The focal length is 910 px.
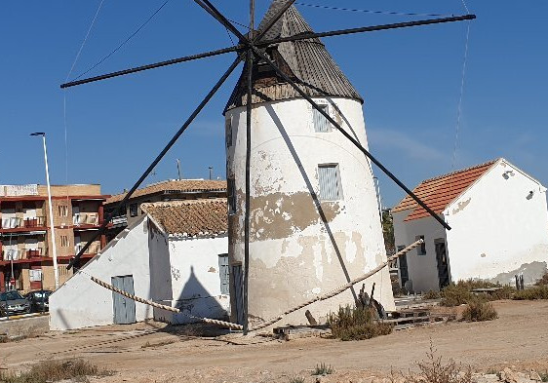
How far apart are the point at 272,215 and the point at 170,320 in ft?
28.2

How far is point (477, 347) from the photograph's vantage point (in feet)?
50.6

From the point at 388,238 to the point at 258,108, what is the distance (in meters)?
34.0

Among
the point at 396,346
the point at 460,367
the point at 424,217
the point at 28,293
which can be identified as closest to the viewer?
the point at 460,367

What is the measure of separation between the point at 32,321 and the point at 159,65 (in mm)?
11840

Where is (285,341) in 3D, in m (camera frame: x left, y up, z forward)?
(-0.25, -3.29, 20.04)

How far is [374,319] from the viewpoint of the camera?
20.6m

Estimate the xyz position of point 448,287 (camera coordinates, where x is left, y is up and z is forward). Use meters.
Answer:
(-5.38, -2.95, 27.99)

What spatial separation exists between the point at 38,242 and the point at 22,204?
102 inches

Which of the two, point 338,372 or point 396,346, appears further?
point 396,346

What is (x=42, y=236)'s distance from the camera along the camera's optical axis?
56527 mm

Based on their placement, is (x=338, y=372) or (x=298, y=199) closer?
(x=338, y=372)

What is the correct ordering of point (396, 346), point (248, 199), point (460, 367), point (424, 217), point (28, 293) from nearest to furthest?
1. point (460, 367)
2. point (396, 346)
3. point (248, 199)
4. point (424, 217)
5. point (28, 293)

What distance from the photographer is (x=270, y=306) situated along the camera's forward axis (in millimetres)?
21260

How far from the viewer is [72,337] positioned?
26.9m

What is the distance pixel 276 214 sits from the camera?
2128 cm

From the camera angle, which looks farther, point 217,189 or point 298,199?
point 217,189

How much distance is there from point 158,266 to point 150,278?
2.79 ft

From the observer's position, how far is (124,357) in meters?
20.0

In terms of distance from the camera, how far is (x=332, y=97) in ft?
73.1

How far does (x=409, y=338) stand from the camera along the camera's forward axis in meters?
18.2

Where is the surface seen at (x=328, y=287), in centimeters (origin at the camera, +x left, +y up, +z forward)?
(-126, -225, 2119)

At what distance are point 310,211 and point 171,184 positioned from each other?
98.2ft
